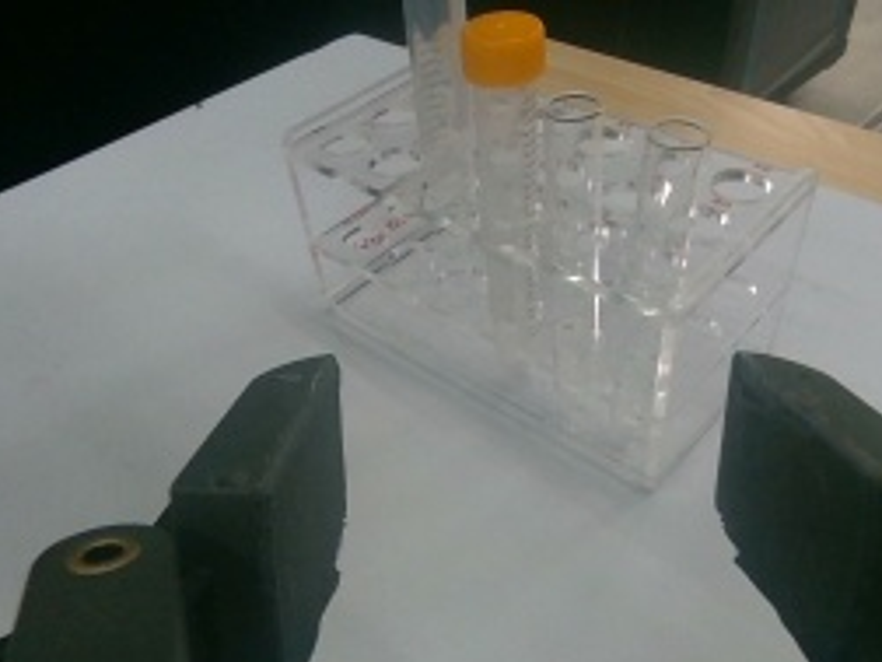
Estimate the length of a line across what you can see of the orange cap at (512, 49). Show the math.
True size ~ 1.9 cm
Opposite edges: (463, 49), (544, 49)
Size in pixels = 544 - 463 = 81 px
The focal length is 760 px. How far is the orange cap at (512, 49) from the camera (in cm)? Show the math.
Depth = focal length * true size / size in pixels = 760 * 1.9 / 81 = 17.8 cm
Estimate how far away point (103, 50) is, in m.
0.595
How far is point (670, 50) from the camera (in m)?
1.381
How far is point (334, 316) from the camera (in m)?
0.307
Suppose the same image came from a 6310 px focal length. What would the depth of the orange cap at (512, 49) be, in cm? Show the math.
Depth = focal length * true size / size in pixels = 6310 * 1.9 / 81 = 148.0 cm
